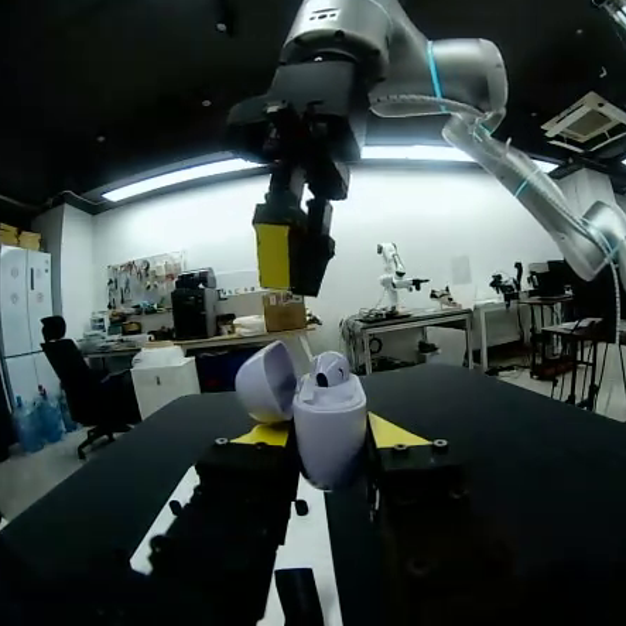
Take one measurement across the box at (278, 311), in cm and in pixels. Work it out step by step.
Physical span ≈ 33.1 cm
Edge pixels: (265, 313), (304, 308)
Apparent span = sqrt((304 - 265)^2 + (313 - 308)^2) = 39 px
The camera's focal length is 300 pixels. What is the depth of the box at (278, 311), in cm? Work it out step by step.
Distance from the camera = focal length * physical span / apparent span = 300 * 33.1 / 39 = 254.6 cm
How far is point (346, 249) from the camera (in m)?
3.088
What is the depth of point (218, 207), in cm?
305.6
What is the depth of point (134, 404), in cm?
201.4
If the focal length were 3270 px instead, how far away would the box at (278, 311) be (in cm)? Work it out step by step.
Distance from the camera = focal length * physical span / apparent span = 3270 * 33.1 / 39 = 2775.3 cm
